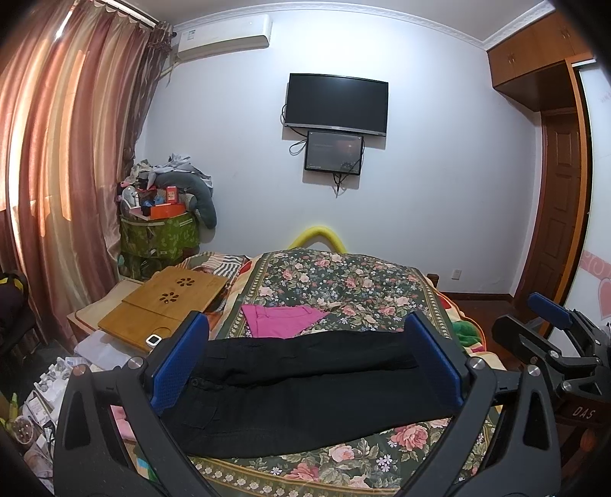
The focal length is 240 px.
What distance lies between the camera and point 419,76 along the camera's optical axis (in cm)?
133.5

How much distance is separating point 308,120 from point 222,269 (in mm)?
1151

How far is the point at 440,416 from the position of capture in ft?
0.865

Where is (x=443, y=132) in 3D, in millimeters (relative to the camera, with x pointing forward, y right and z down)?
(1461, 1089, -900)

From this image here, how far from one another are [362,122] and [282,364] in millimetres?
1564

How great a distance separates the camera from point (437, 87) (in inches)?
52.88

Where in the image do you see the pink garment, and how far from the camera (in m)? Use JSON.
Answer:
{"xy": [283, 319], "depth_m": 0.712}

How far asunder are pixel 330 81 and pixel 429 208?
1224 mm

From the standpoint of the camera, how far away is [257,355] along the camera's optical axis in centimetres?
47.2

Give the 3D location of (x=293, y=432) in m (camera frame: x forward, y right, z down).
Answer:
(0.259, -0.018, 0.267)

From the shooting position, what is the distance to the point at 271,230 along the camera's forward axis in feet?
5.967

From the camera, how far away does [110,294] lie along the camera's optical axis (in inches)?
35.03

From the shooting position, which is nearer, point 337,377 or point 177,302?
point 337,377

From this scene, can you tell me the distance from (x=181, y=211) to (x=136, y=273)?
0.715 metres

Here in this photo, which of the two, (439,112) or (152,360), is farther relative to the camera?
(439,112)

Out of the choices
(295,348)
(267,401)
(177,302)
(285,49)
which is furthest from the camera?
(285,49)

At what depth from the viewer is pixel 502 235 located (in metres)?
1.647

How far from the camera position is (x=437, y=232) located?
170.7 cm
